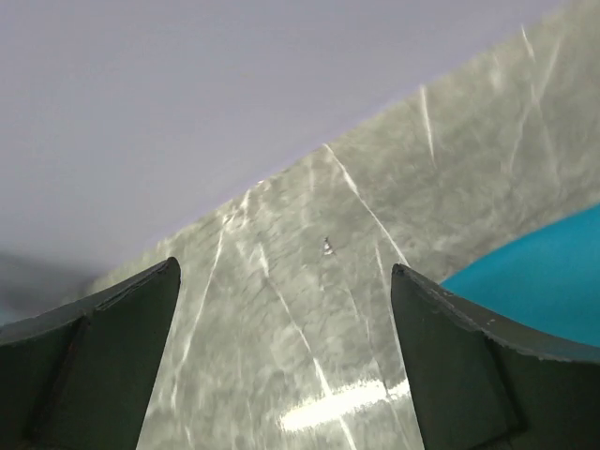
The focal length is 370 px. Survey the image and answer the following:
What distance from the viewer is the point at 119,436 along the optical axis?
0.332 feet

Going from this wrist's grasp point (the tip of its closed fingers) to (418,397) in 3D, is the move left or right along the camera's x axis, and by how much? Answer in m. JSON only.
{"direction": "right", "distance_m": 0.043}

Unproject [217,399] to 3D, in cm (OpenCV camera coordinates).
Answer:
(-6.7, 14.3, 30.1)

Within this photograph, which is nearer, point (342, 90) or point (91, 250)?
point (342, 90)

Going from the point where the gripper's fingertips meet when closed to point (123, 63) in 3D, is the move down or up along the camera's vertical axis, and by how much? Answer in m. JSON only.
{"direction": "up", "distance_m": 0.116}

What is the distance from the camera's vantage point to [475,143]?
0.27m

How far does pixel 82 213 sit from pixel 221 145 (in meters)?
0.14

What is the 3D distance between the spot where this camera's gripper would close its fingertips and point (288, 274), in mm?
158

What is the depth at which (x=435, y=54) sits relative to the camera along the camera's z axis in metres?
0.28

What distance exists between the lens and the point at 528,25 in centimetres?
27.5

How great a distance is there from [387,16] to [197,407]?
333mm

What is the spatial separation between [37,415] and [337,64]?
262 millimetres

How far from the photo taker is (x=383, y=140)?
0.30 meters

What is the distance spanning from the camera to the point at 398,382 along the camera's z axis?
0.801 feet

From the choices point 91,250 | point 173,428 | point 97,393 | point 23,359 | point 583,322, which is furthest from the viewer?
point 91,250

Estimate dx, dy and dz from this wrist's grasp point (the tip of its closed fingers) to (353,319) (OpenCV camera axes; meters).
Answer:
(0.047, 0.050, 0.121)

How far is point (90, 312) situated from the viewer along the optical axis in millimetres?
90

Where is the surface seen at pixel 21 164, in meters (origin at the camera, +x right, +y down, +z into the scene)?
(-0.199, -0.045, 0.260)

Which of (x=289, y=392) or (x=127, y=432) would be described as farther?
(x=289, y=392)

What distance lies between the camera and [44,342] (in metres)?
0.07

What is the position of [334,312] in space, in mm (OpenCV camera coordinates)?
(27, 65, 278)

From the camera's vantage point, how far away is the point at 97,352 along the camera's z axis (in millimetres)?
89

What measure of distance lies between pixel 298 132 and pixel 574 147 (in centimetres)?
19.8

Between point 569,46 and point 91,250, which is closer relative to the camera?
point 569,46

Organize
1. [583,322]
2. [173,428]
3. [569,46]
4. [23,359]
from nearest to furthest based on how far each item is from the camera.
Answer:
[23,359]
[583,322]
[569,46]
[173,428]

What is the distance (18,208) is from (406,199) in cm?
31.2

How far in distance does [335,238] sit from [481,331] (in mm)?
216
